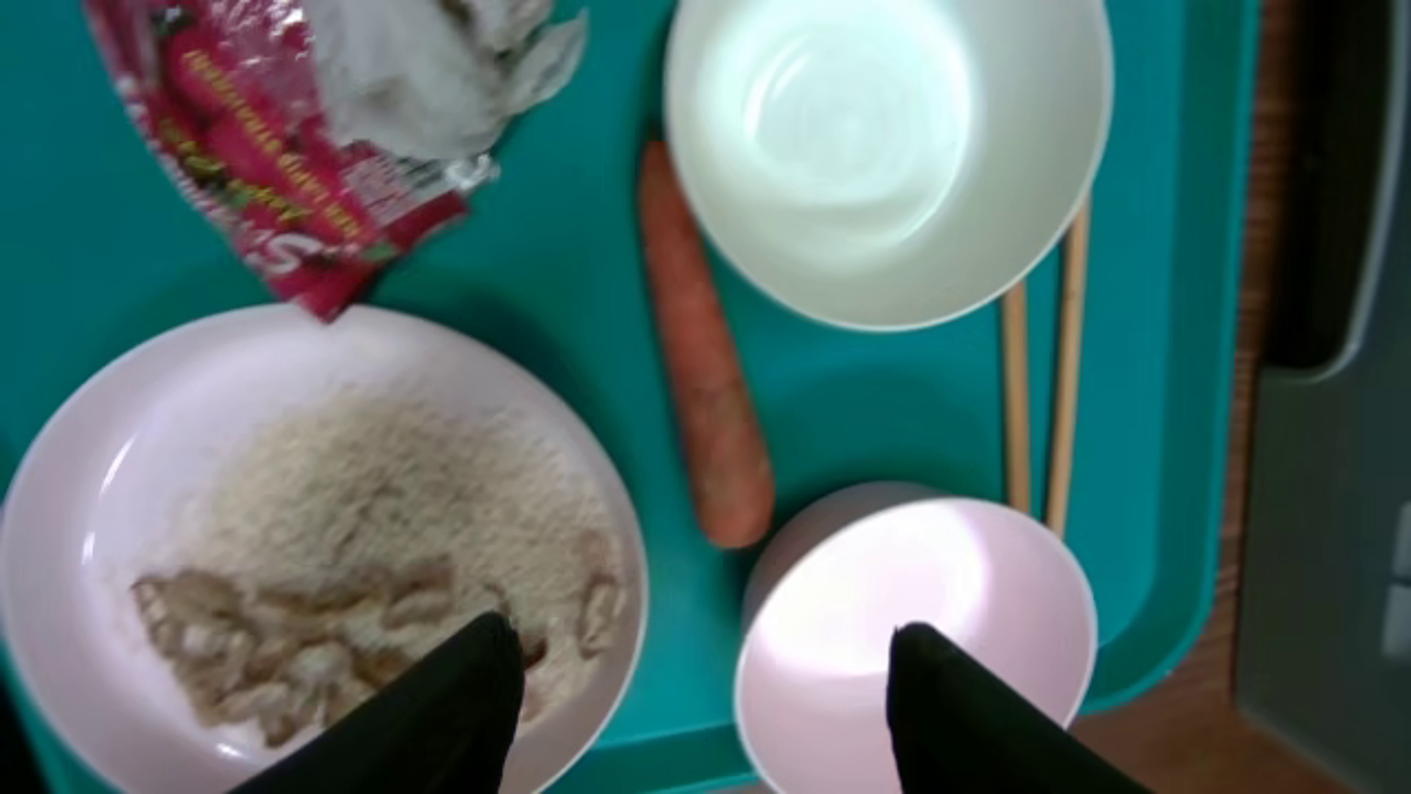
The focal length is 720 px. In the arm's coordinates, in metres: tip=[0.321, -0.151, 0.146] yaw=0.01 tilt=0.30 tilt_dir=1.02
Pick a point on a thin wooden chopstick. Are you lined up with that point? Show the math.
Thin wooden chopstick: pixel (1065, 411)
Where the gripper would land: (631, 411)
Gap right in the picture ≈ 0.157 m
Gap up in the picture ≈ -0.002 m
Picture right, in the arm's axes = (cos(yaw), sin(yaw)) = (cos(0.01), sin(0.01)) = (1.000, 0.010)
Picture up, in the arm's axes = (-sin(yaw), cos(yaw)) = (-0.010, 1.000)
Move = gap right × picture right + gap up × picture up = 0.157 × (1.000, 0.010) + (-0.002) × (-0.010, 1.000) = (0.157, 0.000) m
Goal = tip + move = (0.321, -0.151) + (0.157, 0.000) = (0.478, -0.151) m
Length of the move = √(0.157² + 0.000²) = 0.157 m
Lined up (within 0.02 m)? 0.157 ≥ 0.02, so no
